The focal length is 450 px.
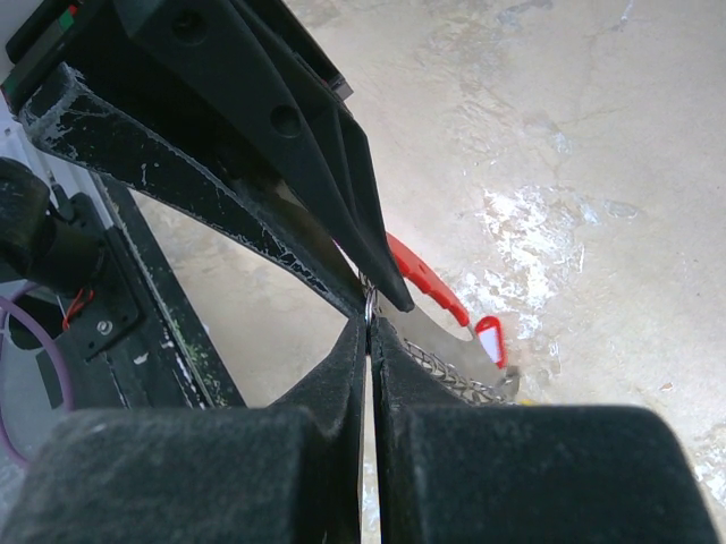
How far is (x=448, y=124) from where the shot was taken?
415mm

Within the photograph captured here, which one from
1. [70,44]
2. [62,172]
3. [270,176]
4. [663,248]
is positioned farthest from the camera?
[62,172]

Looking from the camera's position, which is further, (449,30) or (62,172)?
(62,172)

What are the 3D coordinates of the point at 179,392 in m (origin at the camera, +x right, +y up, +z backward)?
(-0.166, -0.100, -0.386)

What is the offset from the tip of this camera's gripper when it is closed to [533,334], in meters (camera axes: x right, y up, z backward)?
(0.121, -0.026, -0.177)

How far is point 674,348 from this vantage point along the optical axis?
29.8cm

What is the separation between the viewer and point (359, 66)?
474mm

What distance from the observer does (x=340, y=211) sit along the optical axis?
5.57 inches

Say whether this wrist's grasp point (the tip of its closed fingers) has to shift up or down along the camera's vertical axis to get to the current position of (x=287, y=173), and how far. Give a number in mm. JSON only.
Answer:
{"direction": "up", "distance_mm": 46}

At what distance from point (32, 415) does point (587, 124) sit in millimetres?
569

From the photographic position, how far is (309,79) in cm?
14.1

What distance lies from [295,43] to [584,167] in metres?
0.29

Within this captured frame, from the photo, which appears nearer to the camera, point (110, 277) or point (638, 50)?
point (638, 50)

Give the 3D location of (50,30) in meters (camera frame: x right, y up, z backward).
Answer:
(-0.078, 0.061, -0.107)

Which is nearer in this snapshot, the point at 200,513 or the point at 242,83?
the point at 200,513

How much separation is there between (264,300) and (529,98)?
0.30 metres

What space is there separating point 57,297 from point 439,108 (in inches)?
16.80

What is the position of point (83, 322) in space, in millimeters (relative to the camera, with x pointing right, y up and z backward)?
(-281, -43, -431)

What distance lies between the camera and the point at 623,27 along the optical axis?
1.320 feet

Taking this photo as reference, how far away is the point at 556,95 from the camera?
1.296 ft

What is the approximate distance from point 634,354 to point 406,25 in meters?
0.40

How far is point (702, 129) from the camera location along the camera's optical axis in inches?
13.71

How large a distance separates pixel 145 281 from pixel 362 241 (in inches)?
14.64

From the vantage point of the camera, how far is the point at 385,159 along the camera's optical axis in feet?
1.38

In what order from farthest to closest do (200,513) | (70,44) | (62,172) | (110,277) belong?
(62,172) → (110,277) → (70,44) → (200,513)

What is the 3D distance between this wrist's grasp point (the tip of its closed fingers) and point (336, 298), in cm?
1.7

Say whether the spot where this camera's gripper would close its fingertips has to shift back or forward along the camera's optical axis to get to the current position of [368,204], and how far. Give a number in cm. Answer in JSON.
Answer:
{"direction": "forward", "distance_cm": 2.4}
